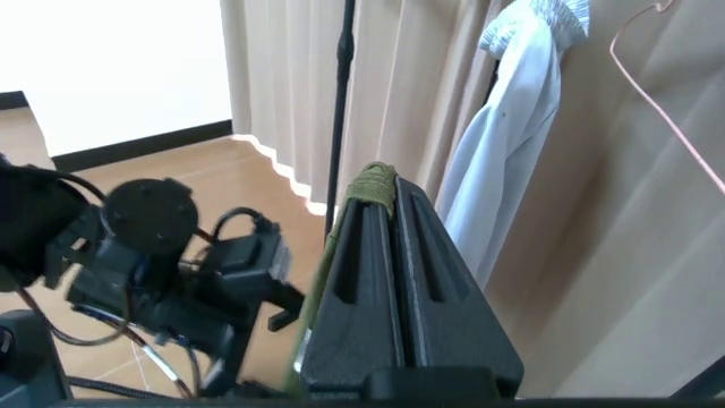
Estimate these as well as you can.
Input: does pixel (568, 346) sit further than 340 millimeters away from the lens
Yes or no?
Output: yes
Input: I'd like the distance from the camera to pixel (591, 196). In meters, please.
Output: 0.674 meters
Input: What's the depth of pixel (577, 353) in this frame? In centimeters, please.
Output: 81.2 centimeters
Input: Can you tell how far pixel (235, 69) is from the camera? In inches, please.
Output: 58.2 inches
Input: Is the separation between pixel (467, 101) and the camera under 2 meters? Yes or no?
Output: yes
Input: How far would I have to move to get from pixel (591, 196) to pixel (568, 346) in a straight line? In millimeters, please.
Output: 366 millimeters
